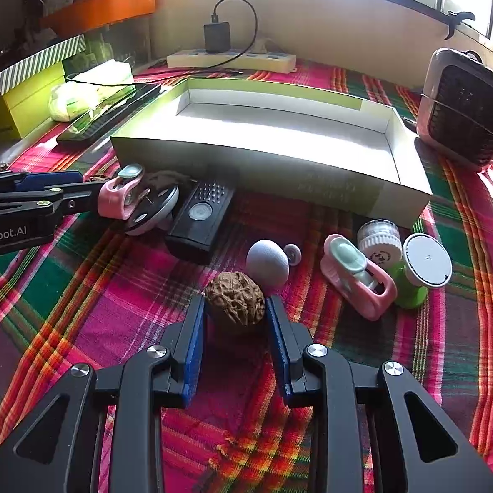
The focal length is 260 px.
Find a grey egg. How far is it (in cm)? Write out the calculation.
Position in the image: (269, 265)
Edges: (250, 247), (284, 283)
Apparent span = sqrt((284 - 250)**2 + (283 - 247)**2) = 50 px
True span ~ 2.5 cm
Distance from the camera = focal length * true span / apparent span = 260 * 2.5 / 50 = 13.0 cm
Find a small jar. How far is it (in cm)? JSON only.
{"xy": [379, 238], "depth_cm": 12.3}
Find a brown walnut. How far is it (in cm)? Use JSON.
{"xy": [234, 303], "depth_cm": 10.8}
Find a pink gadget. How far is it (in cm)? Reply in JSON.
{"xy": [123, 196], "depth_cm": 14.3}
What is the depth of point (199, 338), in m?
0.095
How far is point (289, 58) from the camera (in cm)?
36.7
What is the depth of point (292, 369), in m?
0.071
